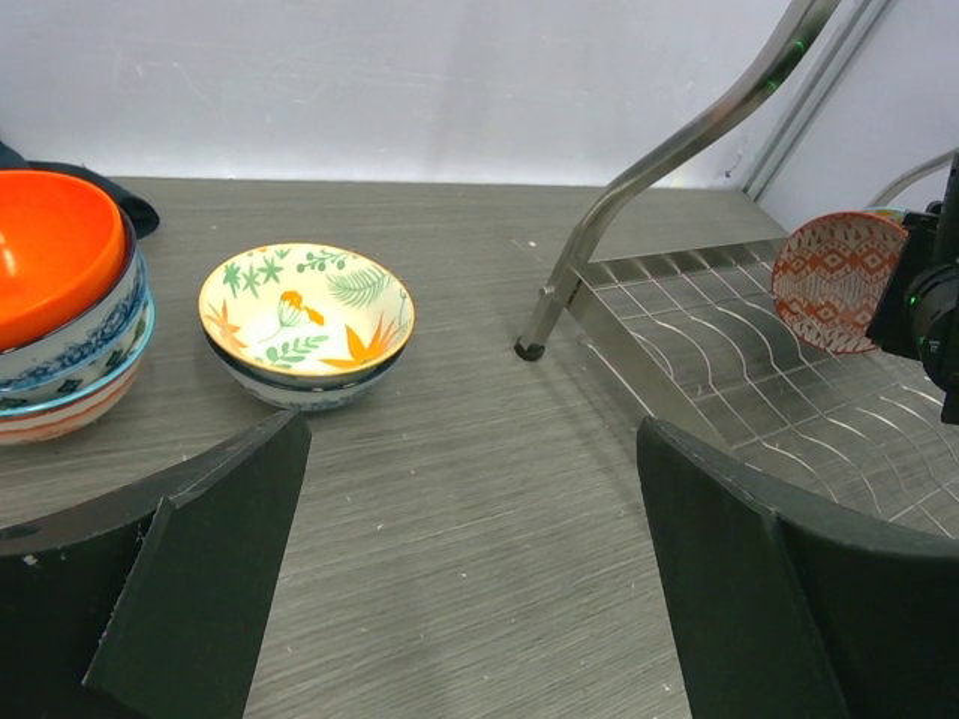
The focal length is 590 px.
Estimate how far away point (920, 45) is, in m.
0.653
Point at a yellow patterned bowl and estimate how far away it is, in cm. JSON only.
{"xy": [310, 315], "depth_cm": 39.4}
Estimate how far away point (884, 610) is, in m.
0.060
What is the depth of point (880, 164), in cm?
70.5
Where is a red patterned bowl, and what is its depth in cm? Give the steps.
Position in the image: (833, 265)
Opposite edges: (812, 345), (852, 211)
Apparent size = sqrt((852 - 812)^2 + (345 - 211)^2) = 140 px
Actual size: about 11.5 cm
Depth = focal length * actual size / apparent size = 590 * 11.5 / 140 = 48.5 cm
